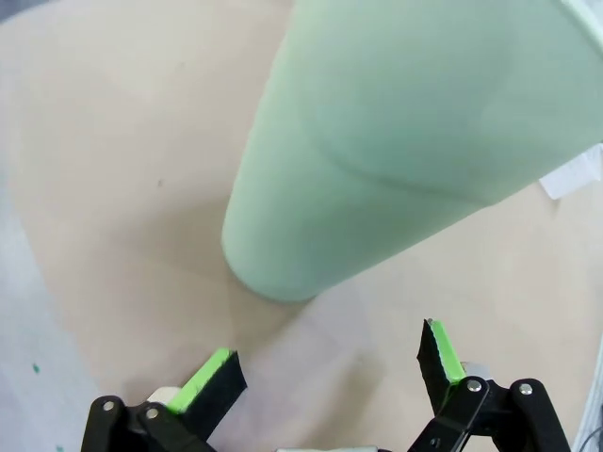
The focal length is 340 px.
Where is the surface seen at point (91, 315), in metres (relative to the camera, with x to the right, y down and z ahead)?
(-0.095, 0.038, 0.131)

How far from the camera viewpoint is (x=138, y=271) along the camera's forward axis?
0.148 meters

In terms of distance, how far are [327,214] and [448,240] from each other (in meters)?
0.178

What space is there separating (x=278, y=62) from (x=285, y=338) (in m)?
0.127

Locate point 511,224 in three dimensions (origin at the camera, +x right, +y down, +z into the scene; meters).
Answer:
(0.198, -0.006, 0.282)

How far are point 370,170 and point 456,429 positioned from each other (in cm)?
7.1

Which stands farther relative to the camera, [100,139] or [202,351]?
[100,139]

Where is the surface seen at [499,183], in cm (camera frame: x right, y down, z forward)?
(4.3, -1.1, 6.6)

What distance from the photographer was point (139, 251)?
0.499 ft

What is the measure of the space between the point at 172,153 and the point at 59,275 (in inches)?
3.59

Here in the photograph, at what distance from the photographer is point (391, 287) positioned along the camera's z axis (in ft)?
0.656

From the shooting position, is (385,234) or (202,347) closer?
(385,234)

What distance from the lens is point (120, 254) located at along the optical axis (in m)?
0.148

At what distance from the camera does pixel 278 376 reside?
0.154 metres

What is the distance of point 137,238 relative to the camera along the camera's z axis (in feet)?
0.506

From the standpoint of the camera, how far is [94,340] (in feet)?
0.419

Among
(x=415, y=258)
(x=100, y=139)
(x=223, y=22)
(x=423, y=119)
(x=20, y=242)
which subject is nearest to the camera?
(x=423, y=119)

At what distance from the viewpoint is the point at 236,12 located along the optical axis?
25.7 centimetres

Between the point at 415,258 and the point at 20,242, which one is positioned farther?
the point at 415,258

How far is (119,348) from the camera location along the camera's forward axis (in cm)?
13.1

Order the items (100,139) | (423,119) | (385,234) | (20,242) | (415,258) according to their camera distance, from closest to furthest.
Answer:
(423,119), (385,234), (20,242), (100,139), (415,258)

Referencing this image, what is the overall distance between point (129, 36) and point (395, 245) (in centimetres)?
23.9

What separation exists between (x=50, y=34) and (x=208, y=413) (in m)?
0.277
